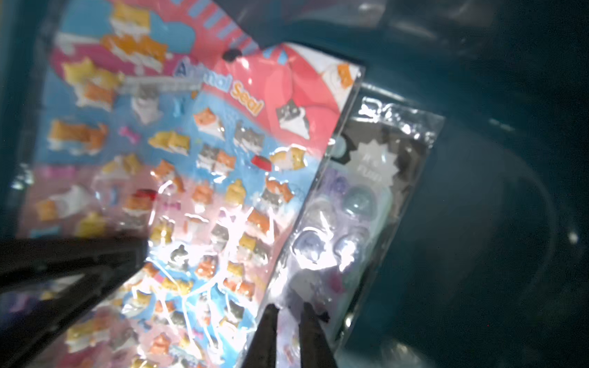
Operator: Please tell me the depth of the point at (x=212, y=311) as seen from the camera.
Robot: 4.1 inches
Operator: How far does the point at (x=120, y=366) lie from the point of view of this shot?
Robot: 4.3 inches
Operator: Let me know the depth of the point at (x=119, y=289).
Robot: 4.1 inches
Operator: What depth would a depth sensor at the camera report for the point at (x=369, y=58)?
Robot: 3.5 inches
